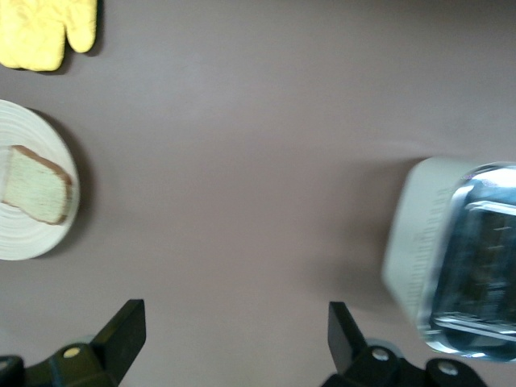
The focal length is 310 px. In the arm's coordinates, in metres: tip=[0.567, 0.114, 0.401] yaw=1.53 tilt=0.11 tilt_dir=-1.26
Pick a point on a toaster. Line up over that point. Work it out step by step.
Toaster: pixel (451, 258)
Where the gripper would land: (275, 193)
Error right in the image ≈ 0.222 m
Error up in the image ≈ -0.053 m
Image right, in the arm's axes = (cos(yaw), sin(yaw)) = (cos(1.53), sin(1.53)) = (0.041, 0.999)
Image up, in the arm's axes = (-sin(yaw), cos(yaw)) = (-0.999, 0.041)
Move = error right * image right + error up * image up = 0.222 * (0.041, 0.999) + (-0.053) * (-0.999, 0.041) = (0.062, 0.220) m
Goal = tip + move = (0.567, 0.114) + (0.062, 0.220) = (0.629, 0.334) m
Distance to move = sqrt(0.062^2 + 0.220^2) = 0.229 m
Lined up before the move (within 0.02 m)? 0.229 >= 0.02, so no
